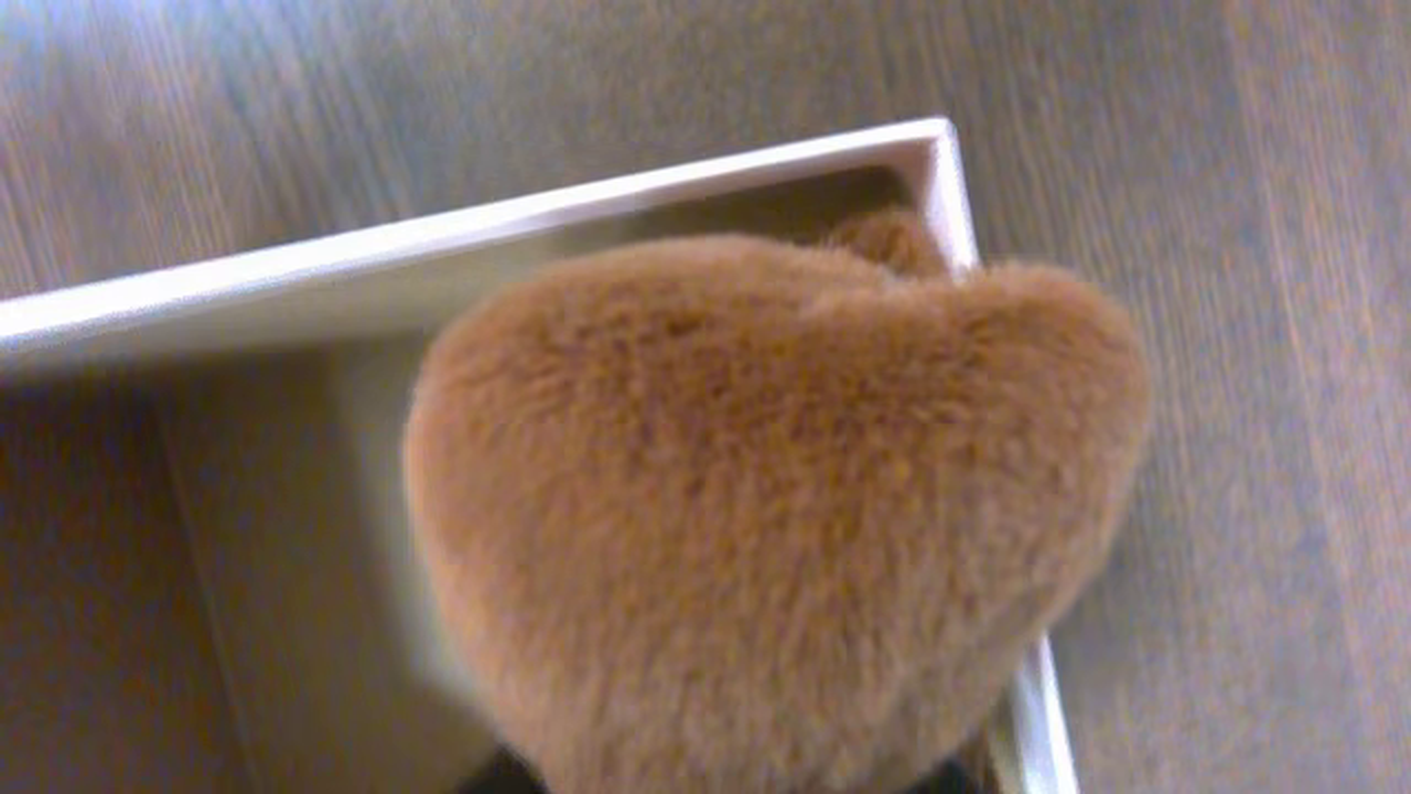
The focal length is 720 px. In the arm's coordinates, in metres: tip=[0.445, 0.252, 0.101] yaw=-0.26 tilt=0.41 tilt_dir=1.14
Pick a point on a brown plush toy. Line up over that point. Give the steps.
Brown plush toy: pixel (777, 448)
Where the gripper would land: (697, 657)
Offset right in the picture ≈ 0.005 m
Offset up in the picture ≈ 0.030 m
Picture right, in the arm's axes = (cos(yaw), sin(yaw)) = (cos(-0.26), sin(-0.26)) = (0.966, -0.257)
Picture up, in the arm's axes = (-sin(yaw), cos(yaw)) = (0.257, 0.966)
Move = offset right × picture right + offset up × picture up = 0.005 × (0.966, -0.257) + 0.030 × (0.257, 0.966) = (0.013, 0.028) m
Target = tip + move = (0.445, 0.252) + (0.013, 0.028) = (0.458, 0.280) m
Distance to move = √(0.013² + 0.028²) = 0.031 m
Already lined up (within 0.02 m)? 0.031 ≥ 0.02, so no
